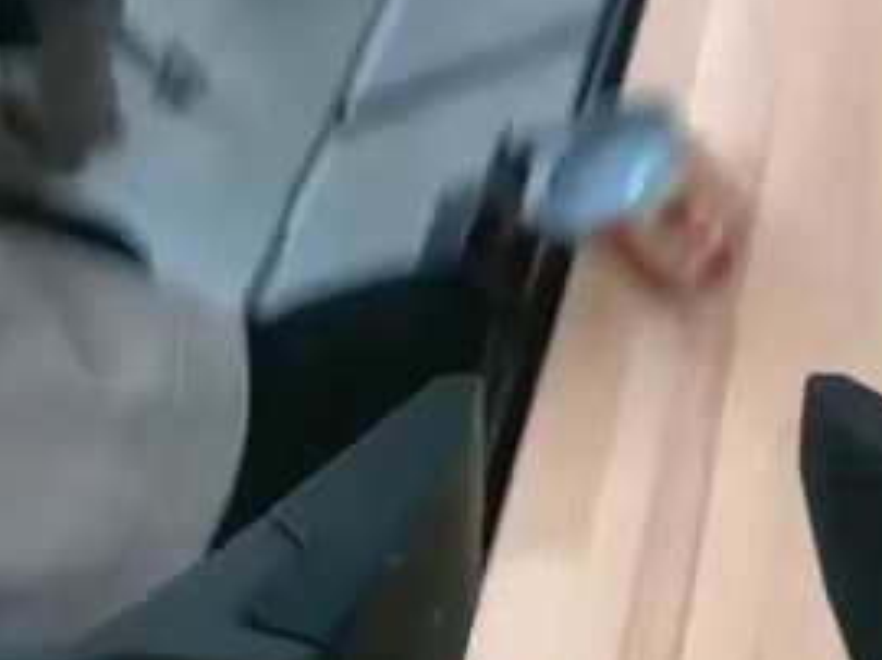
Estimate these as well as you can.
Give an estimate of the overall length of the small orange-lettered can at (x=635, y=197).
~8.7 cm
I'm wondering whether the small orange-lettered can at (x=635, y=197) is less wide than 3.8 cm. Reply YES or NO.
NO
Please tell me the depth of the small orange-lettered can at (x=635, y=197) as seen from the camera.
~38.9 cm
